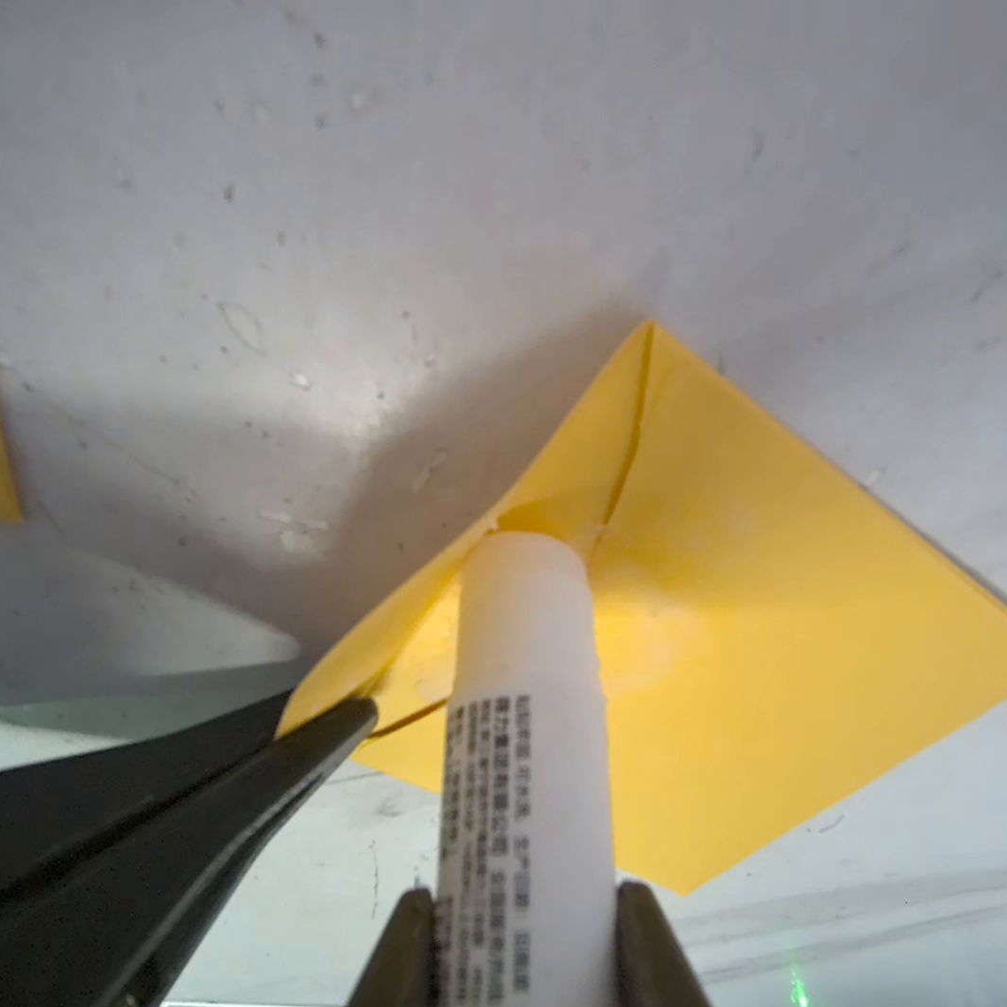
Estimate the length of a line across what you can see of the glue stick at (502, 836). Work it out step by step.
Actual span ≈ 2.3 cm
Opposite edges: (439, 836), (611, 836)
Span in the image = 611 - 439 = 172 px
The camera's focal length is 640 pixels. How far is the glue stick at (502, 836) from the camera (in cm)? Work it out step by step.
Depth = focal length × actual span / span in the image = 640 × 2.3 / 172 = 8.6 cm
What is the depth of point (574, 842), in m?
0.083
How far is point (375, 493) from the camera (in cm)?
10.7
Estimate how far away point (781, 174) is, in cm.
7.9
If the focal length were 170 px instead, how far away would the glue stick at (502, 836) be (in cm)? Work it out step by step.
Depth = focal length × actual span / span in the image = 170 × 2.3 / 172 = 2.3 cm
